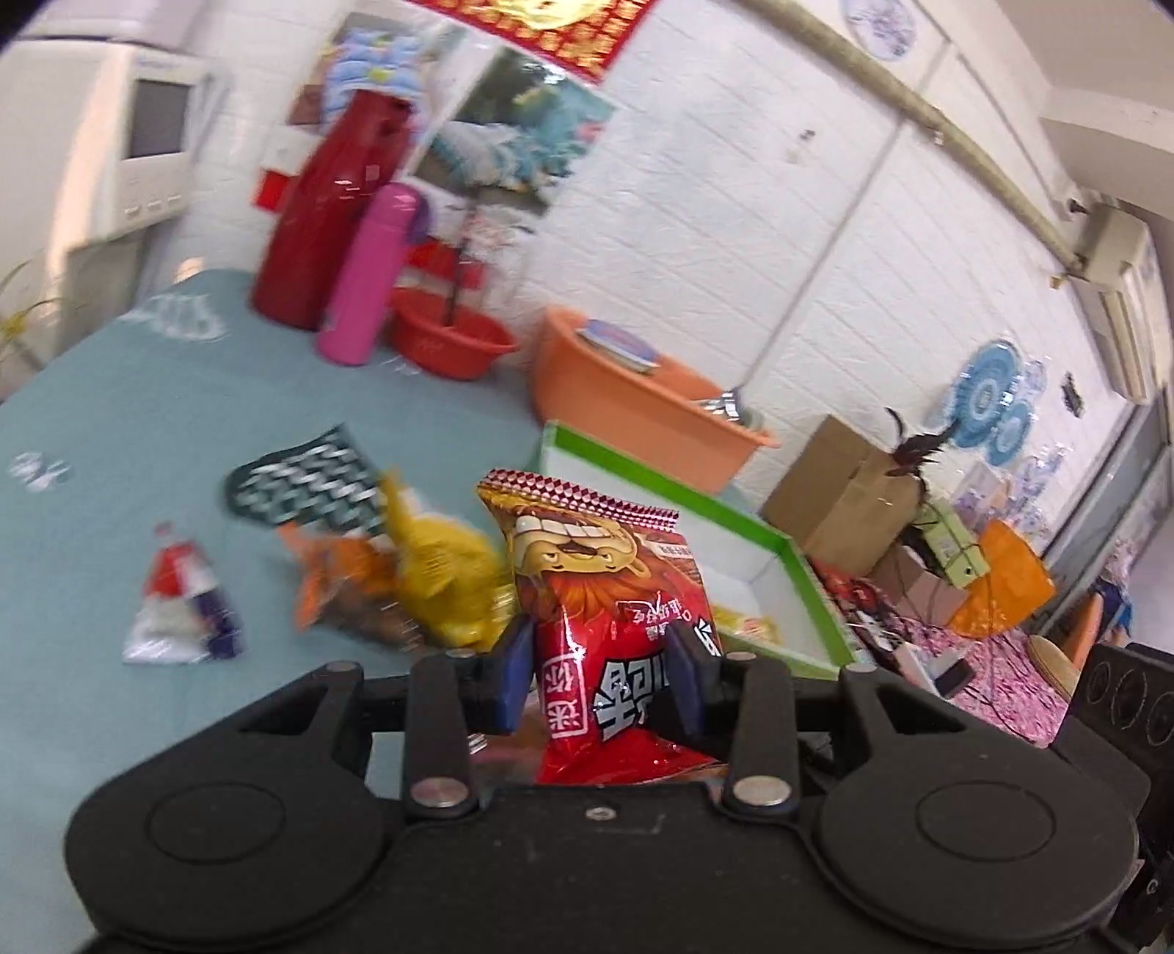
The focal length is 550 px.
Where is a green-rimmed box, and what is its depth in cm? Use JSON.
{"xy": [778, 580], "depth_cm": 52.8}
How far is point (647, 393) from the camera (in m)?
0.586
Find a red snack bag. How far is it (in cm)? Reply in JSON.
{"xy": [609, 624], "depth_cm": 14.0}
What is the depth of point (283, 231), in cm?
48.6
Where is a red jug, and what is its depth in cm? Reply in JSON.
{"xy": [330, 220], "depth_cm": 49.1}
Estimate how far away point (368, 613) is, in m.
0.256
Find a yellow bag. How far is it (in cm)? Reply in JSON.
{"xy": [440, 572], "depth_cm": 24.0}
